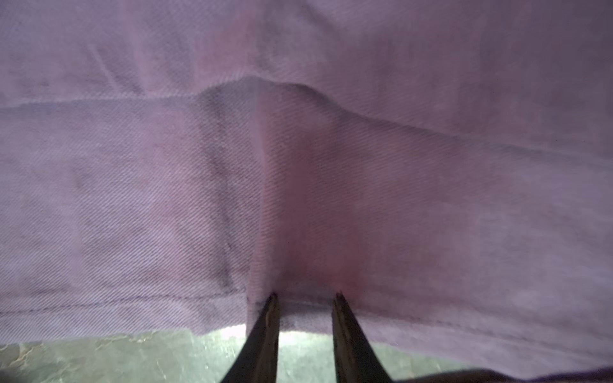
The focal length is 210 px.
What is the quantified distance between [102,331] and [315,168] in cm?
14.2

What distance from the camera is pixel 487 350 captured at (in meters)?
0.104

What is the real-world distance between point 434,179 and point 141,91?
12.9cm

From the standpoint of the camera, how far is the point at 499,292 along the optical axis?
0.335 ft

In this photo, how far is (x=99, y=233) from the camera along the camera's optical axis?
0.104m

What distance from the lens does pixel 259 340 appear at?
0.225 ft

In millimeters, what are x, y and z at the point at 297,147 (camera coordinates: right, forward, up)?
(-2, 95, 16)

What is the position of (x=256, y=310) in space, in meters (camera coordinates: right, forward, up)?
(-0.023, 0.107, -0.058)

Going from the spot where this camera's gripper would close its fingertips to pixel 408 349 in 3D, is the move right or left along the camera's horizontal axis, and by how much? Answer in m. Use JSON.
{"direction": "right", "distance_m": 0.053}

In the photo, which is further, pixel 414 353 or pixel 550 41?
pixel 414 353

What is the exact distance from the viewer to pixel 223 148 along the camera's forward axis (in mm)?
96

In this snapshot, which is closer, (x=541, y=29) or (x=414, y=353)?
(x=541, y=29)

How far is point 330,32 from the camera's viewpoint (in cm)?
8.6

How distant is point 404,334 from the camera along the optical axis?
105 millimetres

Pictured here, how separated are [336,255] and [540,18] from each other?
116 mm

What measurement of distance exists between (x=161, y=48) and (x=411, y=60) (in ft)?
0.326

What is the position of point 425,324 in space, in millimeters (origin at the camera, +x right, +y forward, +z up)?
(59, 103, -62)

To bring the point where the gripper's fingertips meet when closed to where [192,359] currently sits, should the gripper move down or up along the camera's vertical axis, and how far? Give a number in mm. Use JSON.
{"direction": "down", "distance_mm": 35}

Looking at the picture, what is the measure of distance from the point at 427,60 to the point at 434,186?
0.166 ft

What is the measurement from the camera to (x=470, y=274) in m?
0.103

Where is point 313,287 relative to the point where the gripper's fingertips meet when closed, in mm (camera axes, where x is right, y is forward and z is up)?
(6, 11, 4)

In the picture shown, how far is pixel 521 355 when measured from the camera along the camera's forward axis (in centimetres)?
10.2

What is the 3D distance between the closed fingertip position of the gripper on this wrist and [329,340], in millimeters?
30
